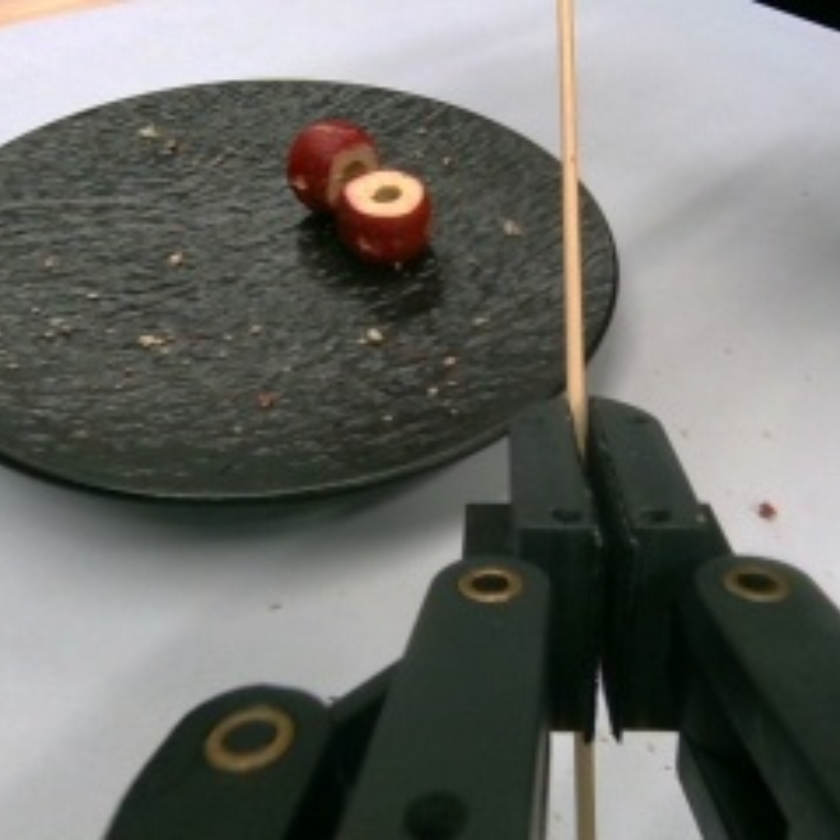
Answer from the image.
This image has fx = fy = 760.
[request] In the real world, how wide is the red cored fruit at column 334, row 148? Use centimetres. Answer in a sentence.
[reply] I'd estimate 2.1 centimetres.
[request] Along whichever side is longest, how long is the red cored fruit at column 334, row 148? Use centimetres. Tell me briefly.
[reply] 3.0 centimetres, roughly.
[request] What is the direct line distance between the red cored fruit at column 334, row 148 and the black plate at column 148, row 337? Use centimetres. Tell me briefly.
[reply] Estimated: 8.5 centimetres.
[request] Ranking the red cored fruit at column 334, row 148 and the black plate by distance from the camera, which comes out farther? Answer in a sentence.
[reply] It would be the red cored fruit.
